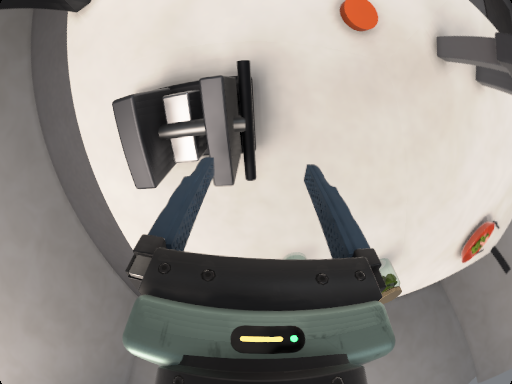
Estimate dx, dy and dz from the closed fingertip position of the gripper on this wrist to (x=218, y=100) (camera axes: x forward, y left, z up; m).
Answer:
(0.003, 0.040, 0.069)

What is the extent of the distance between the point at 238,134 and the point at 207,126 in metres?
0.093

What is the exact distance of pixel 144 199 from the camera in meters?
0.398

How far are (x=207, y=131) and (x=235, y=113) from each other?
0.074 m

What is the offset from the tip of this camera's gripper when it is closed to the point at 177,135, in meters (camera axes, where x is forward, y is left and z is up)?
(0.064, 0.107, 0.054)

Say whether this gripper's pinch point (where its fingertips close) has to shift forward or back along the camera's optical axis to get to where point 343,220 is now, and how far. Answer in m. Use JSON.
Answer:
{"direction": "back", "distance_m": 0.069}

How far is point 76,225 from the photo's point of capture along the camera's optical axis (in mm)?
1445

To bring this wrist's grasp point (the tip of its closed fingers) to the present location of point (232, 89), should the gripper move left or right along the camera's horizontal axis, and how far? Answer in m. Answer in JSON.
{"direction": "left", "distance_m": 0.033}

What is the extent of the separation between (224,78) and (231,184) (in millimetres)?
117

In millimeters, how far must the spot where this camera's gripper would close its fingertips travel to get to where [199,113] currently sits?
158

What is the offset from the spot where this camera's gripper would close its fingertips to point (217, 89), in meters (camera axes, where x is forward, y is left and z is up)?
(-0.003, 0.041, 0.078)

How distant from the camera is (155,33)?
0.214 meters

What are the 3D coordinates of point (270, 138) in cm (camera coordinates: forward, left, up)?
(32.3, -2.5, 9.3)

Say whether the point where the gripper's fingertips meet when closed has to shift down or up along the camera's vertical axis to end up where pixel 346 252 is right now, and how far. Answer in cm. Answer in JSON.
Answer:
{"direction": "down", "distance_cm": 4.9}

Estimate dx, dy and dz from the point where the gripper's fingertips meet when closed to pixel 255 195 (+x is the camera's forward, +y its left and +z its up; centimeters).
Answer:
(22.0, 0.5, -2.7)

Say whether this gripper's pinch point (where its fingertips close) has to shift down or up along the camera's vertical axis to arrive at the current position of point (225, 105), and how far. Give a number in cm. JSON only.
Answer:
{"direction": "up", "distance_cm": 6.5}

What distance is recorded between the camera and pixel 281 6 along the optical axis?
19.7cm

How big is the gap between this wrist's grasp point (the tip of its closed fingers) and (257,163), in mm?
185

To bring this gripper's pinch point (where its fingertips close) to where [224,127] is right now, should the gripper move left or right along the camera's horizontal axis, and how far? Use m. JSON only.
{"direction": "left", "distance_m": 0.036}

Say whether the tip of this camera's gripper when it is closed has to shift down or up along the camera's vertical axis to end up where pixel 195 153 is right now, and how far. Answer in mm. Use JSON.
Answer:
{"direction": "up", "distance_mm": 33}
